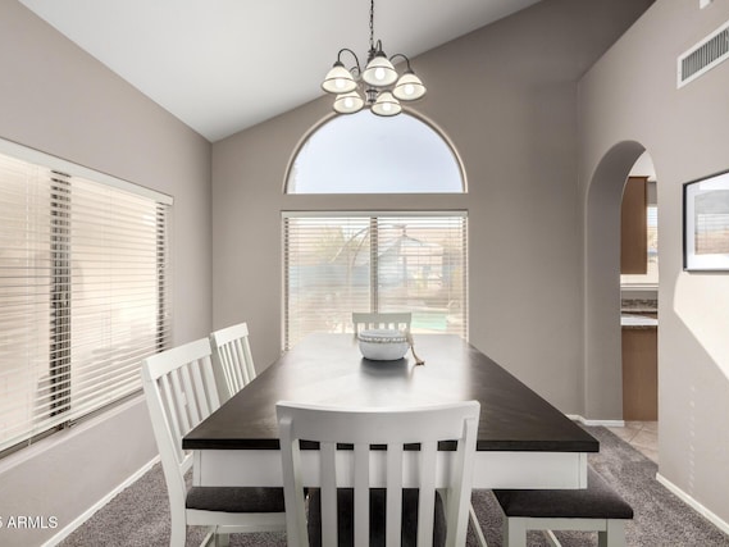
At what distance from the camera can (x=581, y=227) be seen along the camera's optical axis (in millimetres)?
3634

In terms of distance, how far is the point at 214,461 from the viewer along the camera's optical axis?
1170mm

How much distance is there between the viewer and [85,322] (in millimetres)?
2334

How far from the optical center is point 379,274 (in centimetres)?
390

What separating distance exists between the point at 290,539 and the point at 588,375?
3.28 m

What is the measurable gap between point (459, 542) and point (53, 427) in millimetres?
2066

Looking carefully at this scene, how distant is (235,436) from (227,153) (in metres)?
3.29

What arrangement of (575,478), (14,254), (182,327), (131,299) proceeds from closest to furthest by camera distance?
(575,478)
(14,254)
(131,299)
(182,327)

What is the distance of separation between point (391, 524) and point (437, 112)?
3518 millimetres

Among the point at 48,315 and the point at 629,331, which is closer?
the point at 48,315

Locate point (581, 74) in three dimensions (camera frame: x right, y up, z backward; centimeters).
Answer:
(190, 174, -369)

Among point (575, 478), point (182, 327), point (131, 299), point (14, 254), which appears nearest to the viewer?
point (575, 478)

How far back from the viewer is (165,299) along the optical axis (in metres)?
3.22

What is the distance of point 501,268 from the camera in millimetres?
3749

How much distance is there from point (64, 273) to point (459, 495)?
7.10 ft

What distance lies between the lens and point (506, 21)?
3753 millimetres

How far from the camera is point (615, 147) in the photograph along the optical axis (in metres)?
3.11

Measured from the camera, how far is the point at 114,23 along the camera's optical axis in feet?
7.15

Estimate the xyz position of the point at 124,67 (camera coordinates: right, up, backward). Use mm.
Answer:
(-1375, 1187, -2506)

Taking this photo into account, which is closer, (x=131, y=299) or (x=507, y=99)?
(x=131, y=299)

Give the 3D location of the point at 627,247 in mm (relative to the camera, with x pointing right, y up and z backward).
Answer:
(2705, 264, -4328)

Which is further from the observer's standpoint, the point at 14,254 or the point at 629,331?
the point at 629,331

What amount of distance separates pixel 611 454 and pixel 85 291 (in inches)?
137
